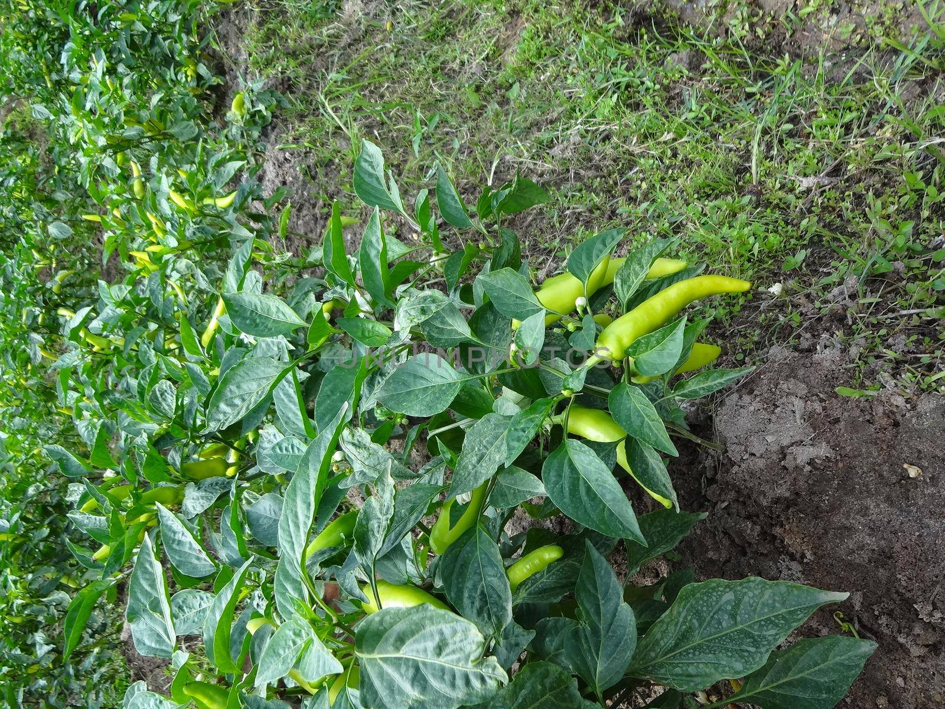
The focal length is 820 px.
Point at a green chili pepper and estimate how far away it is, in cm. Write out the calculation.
Location: (598, 279)
Opposite edges: (513, 322), (685, 262)
Size in the image = sqrt((685 - 513)^2 + (322 - 262)^2) = 182 px
Physical size ≈ 12.1 cm
Distance = focal length * physical size / size in the image = 820 * 12.1 / 182 = 54.5 cm
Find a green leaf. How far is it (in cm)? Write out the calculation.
Location: (722, 631)
Opposite edges: (629, 670), (847, 595)
Size in the image = sqrt((847 - 629)^2 + (670 - 595)^2) = 231 px
Physical size ≈ 12.9 cm
Distance = focal length * physical size / size in the image = 820 * 12.9 / 231 = 45.8 cm
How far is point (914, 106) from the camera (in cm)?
64.9
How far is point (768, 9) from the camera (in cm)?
74.3
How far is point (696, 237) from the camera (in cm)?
71.9
